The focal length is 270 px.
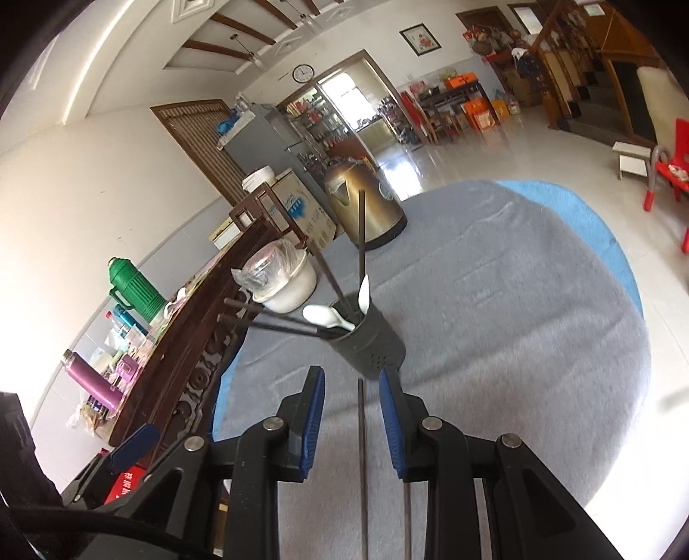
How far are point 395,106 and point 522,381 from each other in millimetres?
4971

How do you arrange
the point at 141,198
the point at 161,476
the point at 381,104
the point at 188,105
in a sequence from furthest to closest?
the point at 381,104
the point at 188,105
the point at 141,198
the point at 161,476

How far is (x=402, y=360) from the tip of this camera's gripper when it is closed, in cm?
23.4

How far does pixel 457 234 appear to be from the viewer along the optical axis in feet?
1.56

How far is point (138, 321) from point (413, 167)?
3438mm

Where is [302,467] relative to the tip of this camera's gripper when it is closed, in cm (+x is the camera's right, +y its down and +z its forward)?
(-1.5, 1.4, -6.0)

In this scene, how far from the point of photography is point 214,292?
722mm

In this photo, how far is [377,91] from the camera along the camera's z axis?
3.50 metres

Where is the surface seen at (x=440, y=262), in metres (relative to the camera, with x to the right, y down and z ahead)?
(0.163, -0.074, 0.451)

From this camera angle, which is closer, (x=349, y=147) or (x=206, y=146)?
(x=206, y=146)

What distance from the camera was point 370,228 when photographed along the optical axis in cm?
60.1

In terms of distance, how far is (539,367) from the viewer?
0.22 m

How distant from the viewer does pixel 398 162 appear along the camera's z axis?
3713 millimetres

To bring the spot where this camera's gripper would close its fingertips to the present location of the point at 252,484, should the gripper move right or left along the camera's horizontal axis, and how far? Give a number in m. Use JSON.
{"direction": "left", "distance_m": 0.027}

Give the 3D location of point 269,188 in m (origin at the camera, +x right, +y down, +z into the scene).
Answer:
(-0.525, -0.754, 1.576)

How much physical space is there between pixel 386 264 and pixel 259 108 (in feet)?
9.96

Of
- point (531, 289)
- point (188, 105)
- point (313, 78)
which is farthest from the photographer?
point (313, 78)

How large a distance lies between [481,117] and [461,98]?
48.1 cm

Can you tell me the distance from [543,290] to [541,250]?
8.1 centimetres

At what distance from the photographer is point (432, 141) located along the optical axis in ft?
11.94

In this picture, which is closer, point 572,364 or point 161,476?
point 161,476

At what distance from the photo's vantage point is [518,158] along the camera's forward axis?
70.27 inches

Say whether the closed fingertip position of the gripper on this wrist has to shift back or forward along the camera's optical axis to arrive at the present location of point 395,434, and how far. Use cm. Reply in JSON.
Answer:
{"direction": "back", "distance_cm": 4.8}

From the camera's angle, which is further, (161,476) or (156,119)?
(156,119)

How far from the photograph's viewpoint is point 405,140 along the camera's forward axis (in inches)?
163.11

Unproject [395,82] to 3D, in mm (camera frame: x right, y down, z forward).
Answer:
(753, -3613, 3179)

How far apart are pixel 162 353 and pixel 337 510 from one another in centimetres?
52.6
